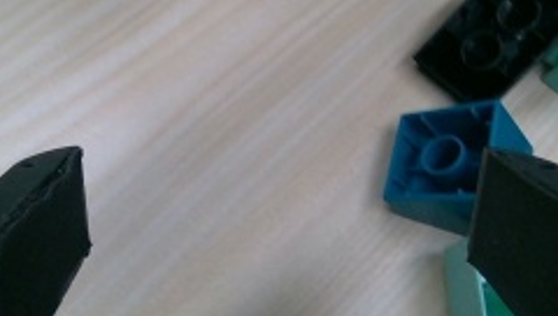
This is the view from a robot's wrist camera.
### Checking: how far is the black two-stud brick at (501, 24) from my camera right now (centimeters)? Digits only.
17

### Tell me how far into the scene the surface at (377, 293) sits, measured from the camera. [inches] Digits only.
6

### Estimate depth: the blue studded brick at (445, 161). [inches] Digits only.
6

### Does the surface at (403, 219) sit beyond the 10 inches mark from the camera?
Nope

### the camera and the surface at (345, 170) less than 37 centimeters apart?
Yep

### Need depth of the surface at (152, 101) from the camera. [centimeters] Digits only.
17

